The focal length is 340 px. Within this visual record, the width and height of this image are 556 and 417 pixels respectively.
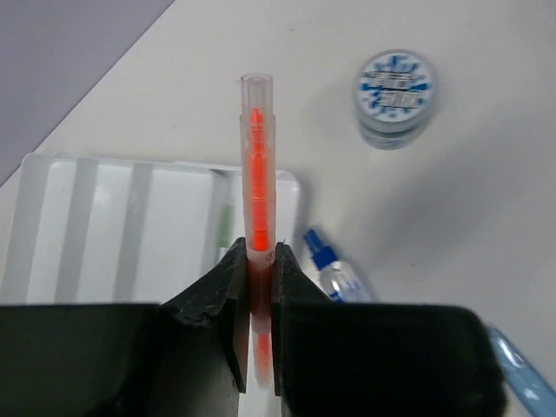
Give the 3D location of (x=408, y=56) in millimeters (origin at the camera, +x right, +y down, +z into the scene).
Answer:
(104, -123, 268)

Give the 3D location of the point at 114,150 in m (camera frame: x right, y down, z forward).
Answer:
(-0.204, -0.076, 0.422)

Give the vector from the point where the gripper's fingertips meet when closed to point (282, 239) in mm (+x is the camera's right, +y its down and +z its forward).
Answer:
(11, 12, 198)

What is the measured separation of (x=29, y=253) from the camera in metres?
0.429

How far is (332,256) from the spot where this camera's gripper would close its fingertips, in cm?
17.6

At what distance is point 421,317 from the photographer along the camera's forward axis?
0.110 feet

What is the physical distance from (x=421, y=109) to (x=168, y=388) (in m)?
0.272

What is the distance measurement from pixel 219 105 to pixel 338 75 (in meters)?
0.136

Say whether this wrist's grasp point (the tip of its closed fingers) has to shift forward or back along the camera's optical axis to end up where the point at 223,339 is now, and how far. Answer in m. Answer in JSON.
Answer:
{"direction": "back", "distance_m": 0.084}

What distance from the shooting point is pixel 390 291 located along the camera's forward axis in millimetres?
320

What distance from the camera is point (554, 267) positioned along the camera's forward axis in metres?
0.286

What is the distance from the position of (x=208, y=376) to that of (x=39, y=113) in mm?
487

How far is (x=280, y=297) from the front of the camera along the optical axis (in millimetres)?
85

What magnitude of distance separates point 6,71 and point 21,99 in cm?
3.9

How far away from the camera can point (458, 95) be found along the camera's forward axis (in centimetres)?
32.0

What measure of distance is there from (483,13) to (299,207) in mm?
255

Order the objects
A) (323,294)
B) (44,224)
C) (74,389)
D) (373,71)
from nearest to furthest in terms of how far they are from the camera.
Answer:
(74,389) < (323,294) < (373,71) < (44,224)

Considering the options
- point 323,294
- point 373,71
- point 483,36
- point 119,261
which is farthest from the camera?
point 119,261

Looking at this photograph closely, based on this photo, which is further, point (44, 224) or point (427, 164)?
point (44, 224)

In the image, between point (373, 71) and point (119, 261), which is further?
point (119, 261)

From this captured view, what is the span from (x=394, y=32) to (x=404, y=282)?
0.816 ft

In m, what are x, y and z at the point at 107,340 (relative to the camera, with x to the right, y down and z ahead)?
(-0.016, 0.012, 0.032)

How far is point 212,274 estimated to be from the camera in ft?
0.334

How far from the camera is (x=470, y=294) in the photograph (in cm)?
30.2

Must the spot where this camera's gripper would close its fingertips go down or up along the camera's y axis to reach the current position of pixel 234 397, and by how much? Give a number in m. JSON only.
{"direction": "down", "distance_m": 0.027}

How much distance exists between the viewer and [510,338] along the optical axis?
290 millimetres

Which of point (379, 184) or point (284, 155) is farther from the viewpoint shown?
point (284, 155)
